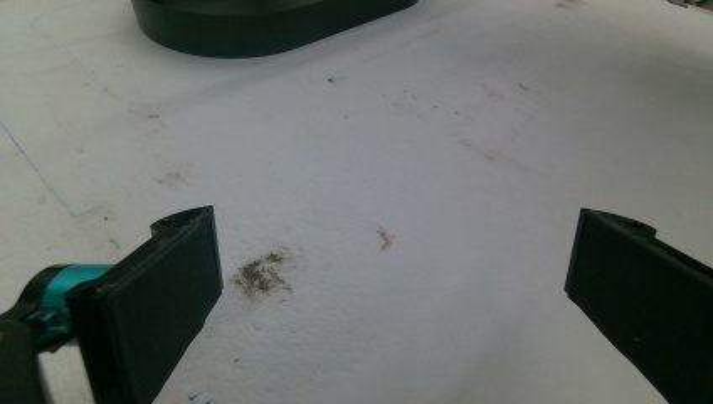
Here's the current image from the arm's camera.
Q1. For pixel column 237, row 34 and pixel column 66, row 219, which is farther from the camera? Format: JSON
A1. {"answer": "pixel column 237, row 34"}

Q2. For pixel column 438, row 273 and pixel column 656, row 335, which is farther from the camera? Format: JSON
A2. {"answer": "pixel column 438, row 273"}

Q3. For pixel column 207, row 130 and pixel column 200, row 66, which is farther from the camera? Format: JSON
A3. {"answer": "pixel column 200, row 66"}

